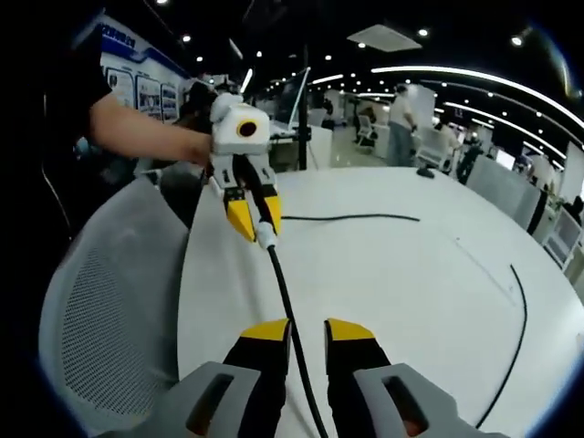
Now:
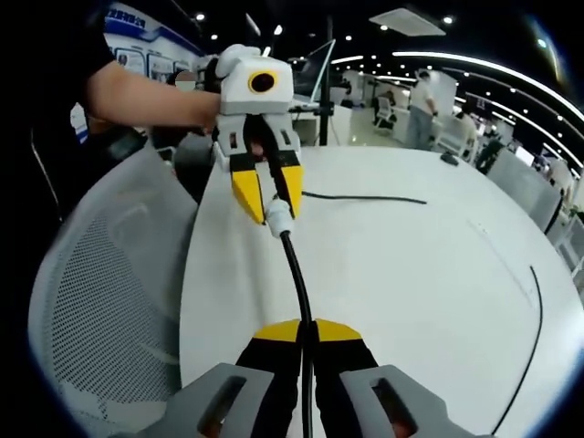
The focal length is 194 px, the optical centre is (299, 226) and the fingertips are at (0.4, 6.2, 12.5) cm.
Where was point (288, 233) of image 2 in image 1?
[273, 247]
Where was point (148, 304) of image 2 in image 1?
[146, 319]
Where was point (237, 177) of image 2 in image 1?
[232, 206]
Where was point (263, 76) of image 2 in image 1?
[248, 124]
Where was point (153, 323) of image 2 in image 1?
[150, 338]
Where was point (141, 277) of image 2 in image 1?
[141, 295]
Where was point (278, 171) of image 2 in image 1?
[262, 200]
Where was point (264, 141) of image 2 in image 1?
[248, 177]
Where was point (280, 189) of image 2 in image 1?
[264, 214]
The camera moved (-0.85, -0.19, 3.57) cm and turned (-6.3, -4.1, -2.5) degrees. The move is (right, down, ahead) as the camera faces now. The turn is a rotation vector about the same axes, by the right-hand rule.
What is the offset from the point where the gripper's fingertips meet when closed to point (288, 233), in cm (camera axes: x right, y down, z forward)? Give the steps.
Match in image 1: (273, 247)
Lens distortion: small
Corrected for the turn = (273, 247) rotated by (6.3, 4.1, 2.5) degrees = (287, 225)
Disparity in y = 225 − 233 = -8 px, too small to triangulate
Estimated depth ≈ 15.3 cm
Right of the camera = (x − centre x) × depth / focal length = (288 − 299) × 15.3 / 194 = -0.9 cm
Down from the camera = (y − centre y) × depth / focal length = (233 − 226) × 15.3 / 194 = 0.6 cm
From the fingertips = (right, down, depth) − fingertips = (-0.9, 0.6, 15.3) − (0.4, 6.2, 12.5) = (-1.3, -5.6, 2.8) cm
Between the fingers? no
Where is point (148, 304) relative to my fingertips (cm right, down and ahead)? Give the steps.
Match in image 1: (146, 319)
Lens distortion: too large to triangulate
Estimated depth ≈ 16.8 cm
Right of the camera ≈ -18.4 cm
Down from the camera ≈ 9.5 cm
From the fingertips = (right, down, depth) − fingertips = (-18.4, 9.5, 16.8) − (0.4, 6.2, 12.5) = (-18.8, 3.3, 4.3) cm
Between the fingers? no
